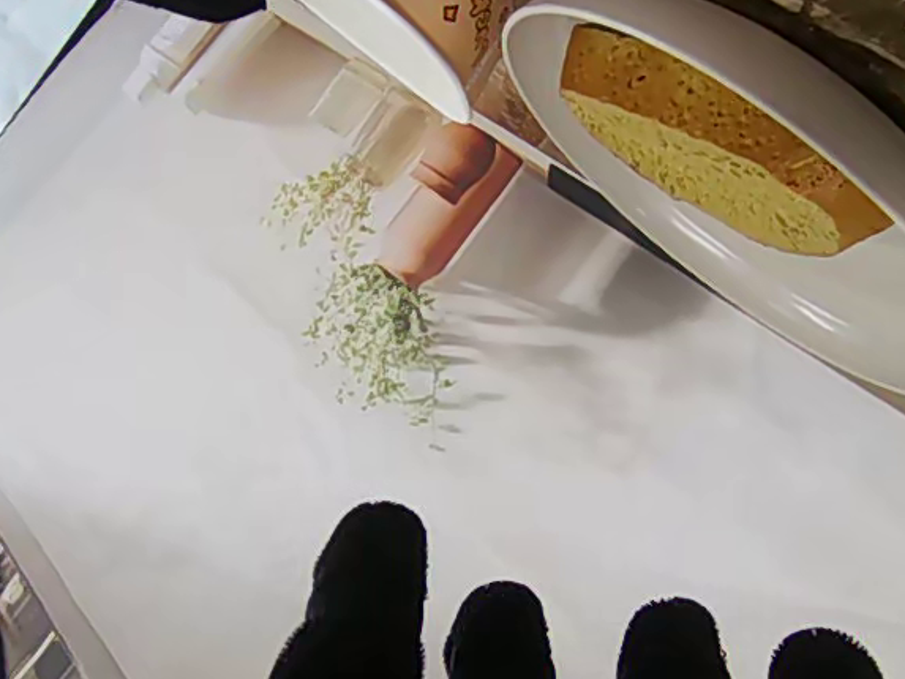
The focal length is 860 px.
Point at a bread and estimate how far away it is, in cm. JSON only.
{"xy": [667, 116], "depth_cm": 33.1}
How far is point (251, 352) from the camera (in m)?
0.883
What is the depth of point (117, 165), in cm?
102.6
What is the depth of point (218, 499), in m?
0.860
